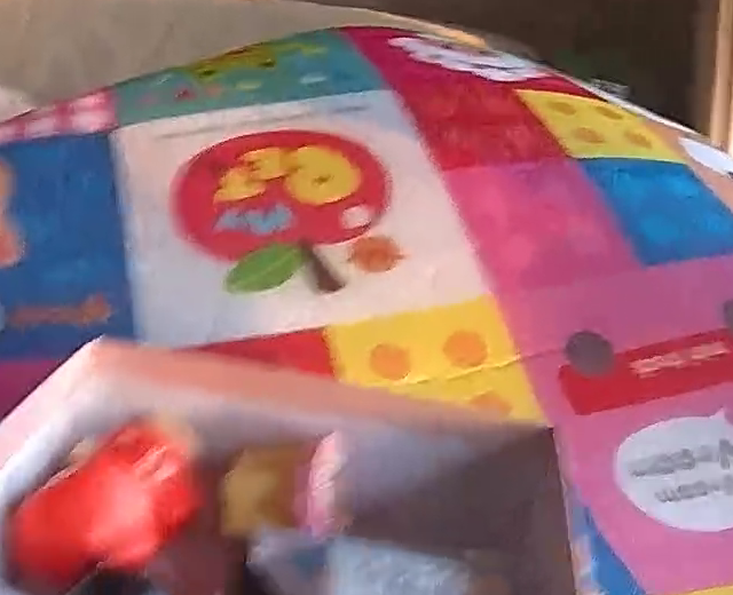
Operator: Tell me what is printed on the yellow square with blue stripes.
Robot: The yellow squares have orange dots on them, not blue stripes.
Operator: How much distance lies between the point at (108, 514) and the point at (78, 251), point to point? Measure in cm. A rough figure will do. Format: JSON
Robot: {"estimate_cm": 24}
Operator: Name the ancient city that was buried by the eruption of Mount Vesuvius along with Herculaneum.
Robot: Pompeii
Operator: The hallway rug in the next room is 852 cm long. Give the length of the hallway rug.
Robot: The hallway rug is 852 cm long.
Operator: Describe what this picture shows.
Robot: A blurry view shows an open box holding a bright red item and other small things, in front of a colourful patchwork-style mat with cartoon pictures.
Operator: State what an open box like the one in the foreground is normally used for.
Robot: It is normally used for storing or carrying things.
